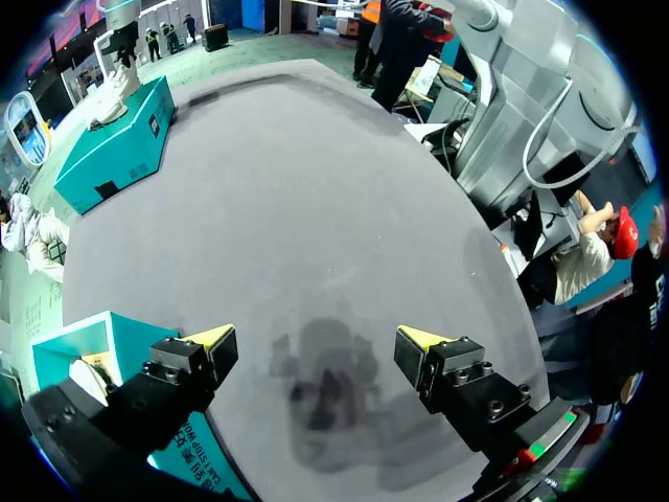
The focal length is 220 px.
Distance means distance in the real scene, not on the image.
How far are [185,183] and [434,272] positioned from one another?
49.0 cm

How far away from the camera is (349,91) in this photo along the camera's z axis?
22.66 inches

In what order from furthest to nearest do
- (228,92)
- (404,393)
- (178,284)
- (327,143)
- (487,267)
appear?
(228,92) > (327,143) > (487,267) > (178,284) > (404,393)

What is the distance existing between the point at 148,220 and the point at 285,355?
0.35 metres

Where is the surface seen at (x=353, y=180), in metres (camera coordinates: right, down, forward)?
(0.049, -0.131, 0.396)

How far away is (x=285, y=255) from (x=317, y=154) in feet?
0.75

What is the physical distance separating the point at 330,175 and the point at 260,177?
0.13 m

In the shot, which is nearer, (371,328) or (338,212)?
(371,328)

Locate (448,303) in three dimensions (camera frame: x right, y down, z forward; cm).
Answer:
(19.5, 8.5, 31.0)

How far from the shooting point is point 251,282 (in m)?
0.30

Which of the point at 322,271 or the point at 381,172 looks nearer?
the point at 322,271

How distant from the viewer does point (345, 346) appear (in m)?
0.27

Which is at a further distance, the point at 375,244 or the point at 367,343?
the point at 375,244

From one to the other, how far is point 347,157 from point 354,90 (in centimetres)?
37.5

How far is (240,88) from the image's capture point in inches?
21.97

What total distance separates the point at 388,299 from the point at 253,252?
8.23 inches

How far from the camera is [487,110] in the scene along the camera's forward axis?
497mm

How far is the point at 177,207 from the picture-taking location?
338mm

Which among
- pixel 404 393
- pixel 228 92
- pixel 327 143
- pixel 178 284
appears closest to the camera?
pixel 404 393

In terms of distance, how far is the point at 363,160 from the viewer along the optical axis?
16.70 inches

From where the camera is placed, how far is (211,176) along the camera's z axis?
37.5 centimetres

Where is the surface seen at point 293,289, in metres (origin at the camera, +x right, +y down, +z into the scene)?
(-0.047, 0.053, 0.300)

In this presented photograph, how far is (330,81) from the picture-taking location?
0.61 metres
